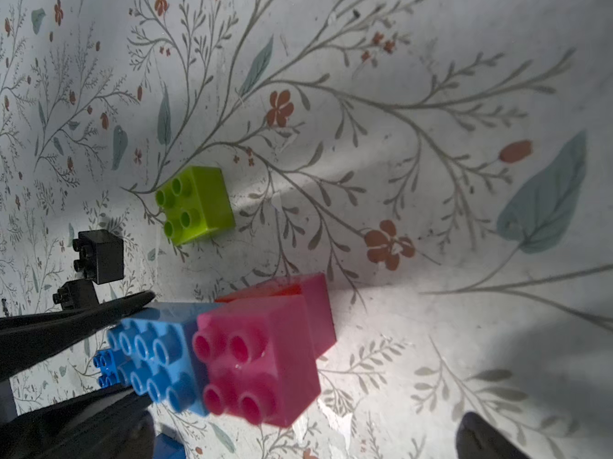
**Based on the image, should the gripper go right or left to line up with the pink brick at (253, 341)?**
Left

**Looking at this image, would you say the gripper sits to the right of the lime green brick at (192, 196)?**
Yep

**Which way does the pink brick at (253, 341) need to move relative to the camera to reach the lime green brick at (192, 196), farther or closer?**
Farther

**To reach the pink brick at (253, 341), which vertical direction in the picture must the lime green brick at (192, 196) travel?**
Down

